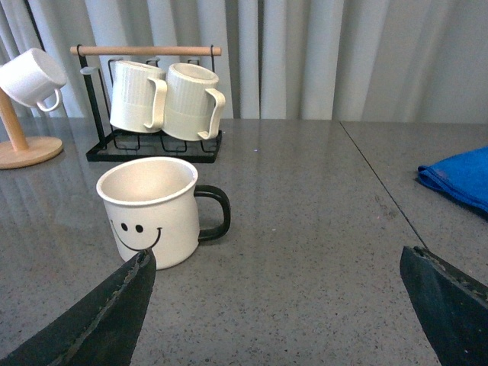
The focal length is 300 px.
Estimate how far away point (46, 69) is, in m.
0.473
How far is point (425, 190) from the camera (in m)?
0.442
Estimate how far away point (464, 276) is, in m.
0.079
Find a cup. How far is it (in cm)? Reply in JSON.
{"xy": [153, 210], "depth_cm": 26.5}
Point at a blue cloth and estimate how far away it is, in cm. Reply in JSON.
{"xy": [457, 179], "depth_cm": 42.2}
